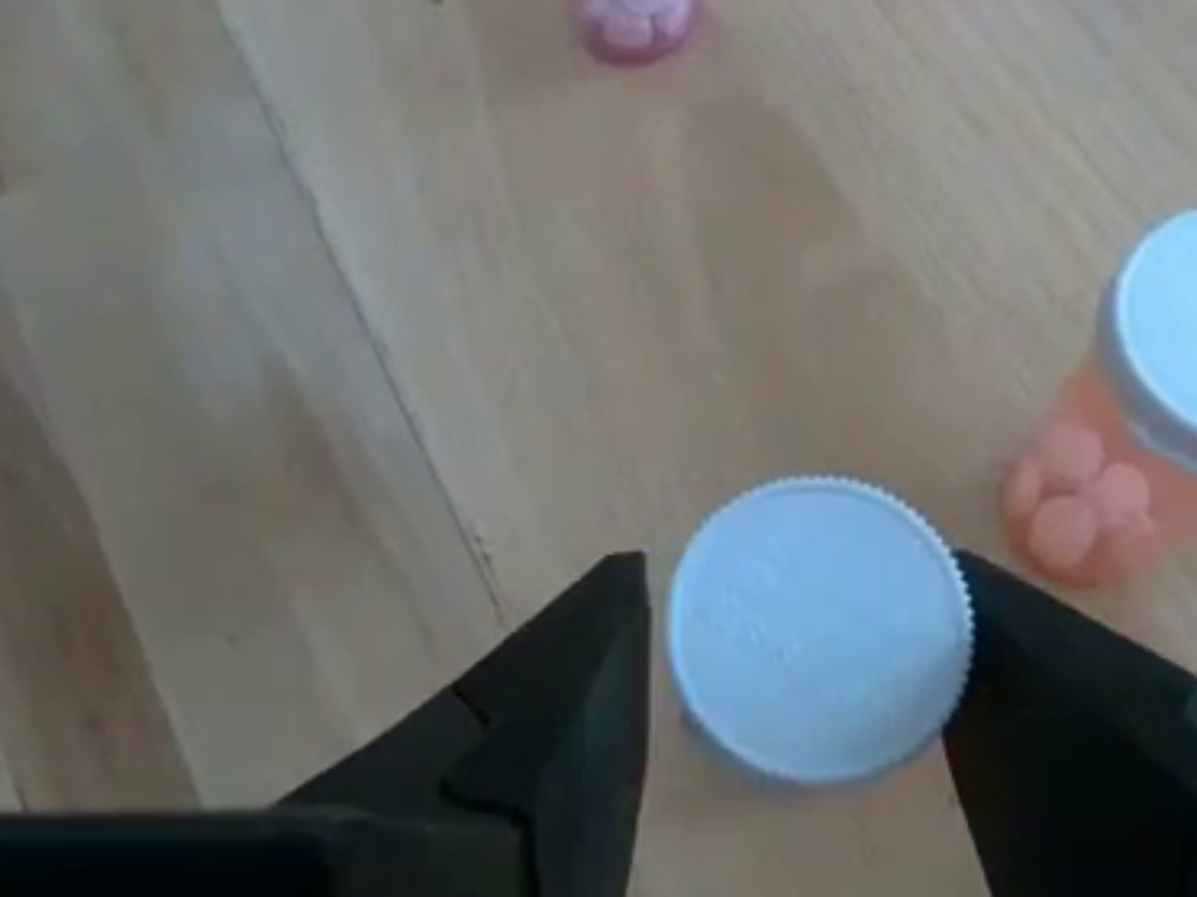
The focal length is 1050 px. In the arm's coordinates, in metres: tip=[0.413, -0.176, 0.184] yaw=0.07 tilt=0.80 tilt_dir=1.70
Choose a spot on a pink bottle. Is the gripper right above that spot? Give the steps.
Pink bottle: pixel (817, 634)
Where the gripper would land: (804, 588)
Error right in the picture ~ 0.000 m
Error up in the picture ~ -0.010 m
Picture right, in the arm's axes = (cos(yaw), sin(yaw)) = (cos(0.07), sin(0.07)) = (0.998, 0.070)
Picture up, in the arm's axes = (-sin(yaw), cos(yaw)) = (-0.070, 0.998)
Move = error right * picture right + error up * picture up = 0.000 * (0.998, 0.070) + (-0.010) * (-0.070, 0.998) = (0.001, -0.010) m
New position = tip + move = (0.413, -0.176) + (0.001, -0.010) = (0.414, -0.186) m
Distance to move = sqrt(0.001**2 + (-0.010)**2) = 0.010 m
Lined up (within 0.02 m)? 0.010 < 0.02, so yes
